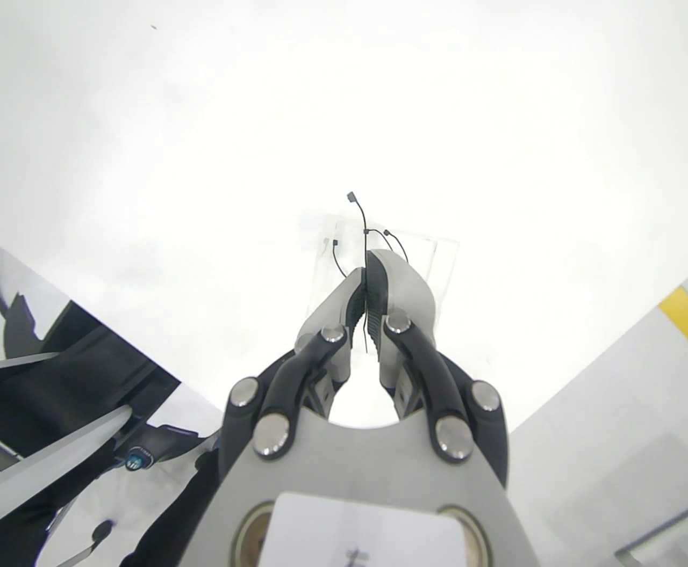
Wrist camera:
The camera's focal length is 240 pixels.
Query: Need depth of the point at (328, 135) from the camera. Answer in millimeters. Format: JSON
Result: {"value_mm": 190}
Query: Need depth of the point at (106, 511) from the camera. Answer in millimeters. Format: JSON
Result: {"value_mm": 1101}
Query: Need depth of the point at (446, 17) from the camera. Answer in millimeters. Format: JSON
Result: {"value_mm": 174}
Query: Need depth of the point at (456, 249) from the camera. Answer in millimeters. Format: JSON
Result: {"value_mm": 201}
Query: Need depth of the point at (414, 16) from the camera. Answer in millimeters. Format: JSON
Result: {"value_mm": 175}
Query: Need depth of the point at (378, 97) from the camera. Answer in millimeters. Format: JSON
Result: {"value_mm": 184}
